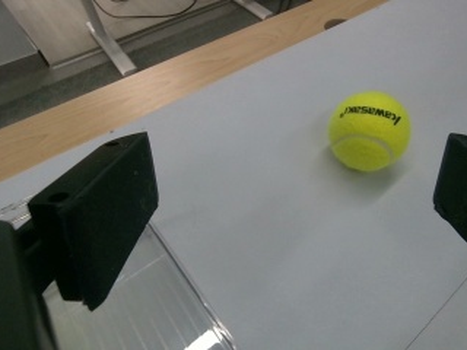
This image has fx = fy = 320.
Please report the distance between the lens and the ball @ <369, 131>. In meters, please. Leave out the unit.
0.237
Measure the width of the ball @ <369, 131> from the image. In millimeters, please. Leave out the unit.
63
